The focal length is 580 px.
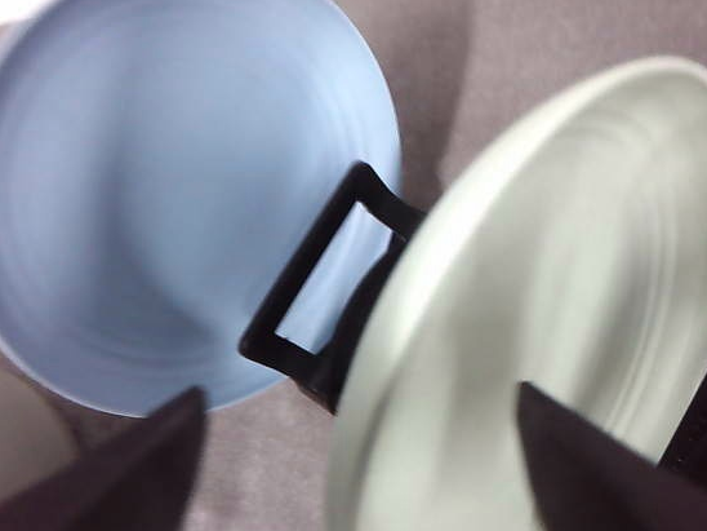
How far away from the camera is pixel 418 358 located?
4.97 inches

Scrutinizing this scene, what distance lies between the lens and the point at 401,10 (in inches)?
15.35

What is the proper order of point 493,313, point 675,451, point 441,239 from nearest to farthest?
point 441,239 → point 493,313 → point 675,451

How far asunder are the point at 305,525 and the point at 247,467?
0.05 m

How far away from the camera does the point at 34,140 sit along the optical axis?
0.22m

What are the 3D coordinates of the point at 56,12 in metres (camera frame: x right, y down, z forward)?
(-0.100, -0.086, 0.199)

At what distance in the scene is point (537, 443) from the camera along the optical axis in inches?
4.34

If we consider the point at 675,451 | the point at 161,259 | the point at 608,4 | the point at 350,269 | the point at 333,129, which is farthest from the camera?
the point at 608,4

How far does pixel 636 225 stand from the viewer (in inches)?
7.67

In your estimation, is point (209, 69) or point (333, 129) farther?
point (333, 129)

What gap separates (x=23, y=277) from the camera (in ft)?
0.73

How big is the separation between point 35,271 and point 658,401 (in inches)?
9.41

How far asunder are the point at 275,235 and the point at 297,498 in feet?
0.45

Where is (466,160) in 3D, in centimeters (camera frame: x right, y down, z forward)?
(6.5, -6.0, 33.5)

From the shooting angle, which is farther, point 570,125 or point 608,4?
point 608,4

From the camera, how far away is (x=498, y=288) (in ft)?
0.50

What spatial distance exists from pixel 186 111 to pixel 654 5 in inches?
10.45

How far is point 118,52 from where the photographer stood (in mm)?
226

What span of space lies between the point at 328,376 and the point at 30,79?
0.18 metres

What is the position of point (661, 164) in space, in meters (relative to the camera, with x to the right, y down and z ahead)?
(0.094, -0.031, 0.179)

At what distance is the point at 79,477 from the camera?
8.6cm

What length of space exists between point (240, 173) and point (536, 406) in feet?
0.65

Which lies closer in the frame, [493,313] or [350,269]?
[493,313]
